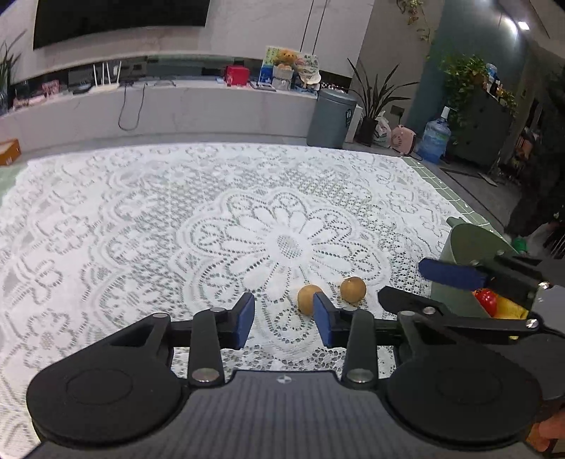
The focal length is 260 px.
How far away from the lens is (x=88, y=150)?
117.3 centimetres

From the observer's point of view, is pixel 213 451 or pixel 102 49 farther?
pixel 102 49

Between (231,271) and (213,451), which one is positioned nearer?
(213,451)

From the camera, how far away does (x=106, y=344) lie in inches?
2.62

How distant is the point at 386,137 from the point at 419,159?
0.419m

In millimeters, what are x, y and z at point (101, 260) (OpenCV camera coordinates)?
(-189, 25, 225)

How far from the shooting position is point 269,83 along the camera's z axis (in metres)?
1.618

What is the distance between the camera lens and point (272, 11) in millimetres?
1287

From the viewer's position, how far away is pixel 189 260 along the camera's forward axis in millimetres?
256

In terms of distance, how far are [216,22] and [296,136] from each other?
991 millimetres

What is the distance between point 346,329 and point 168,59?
1906 millimetres

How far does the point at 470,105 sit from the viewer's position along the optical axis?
1.978m

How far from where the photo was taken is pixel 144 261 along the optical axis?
0.241 meters

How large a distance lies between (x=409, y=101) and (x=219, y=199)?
2.563m

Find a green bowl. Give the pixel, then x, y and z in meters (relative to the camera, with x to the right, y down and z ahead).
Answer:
[473,247], at (0.261, 0.016, 0.293)

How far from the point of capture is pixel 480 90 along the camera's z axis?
1868 mm

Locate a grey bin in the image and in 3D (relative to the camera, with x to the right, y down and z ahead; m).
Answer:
(332, 117), at (0.302, -0.740, 1.508)

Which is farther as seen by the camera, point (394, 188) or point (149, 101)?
point (149, 101)

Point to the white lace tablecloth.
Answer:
[176,211]

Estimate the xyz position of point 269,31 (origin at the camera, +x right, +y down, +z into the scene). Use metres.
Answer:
(-0.095, -1.389, 1.396)
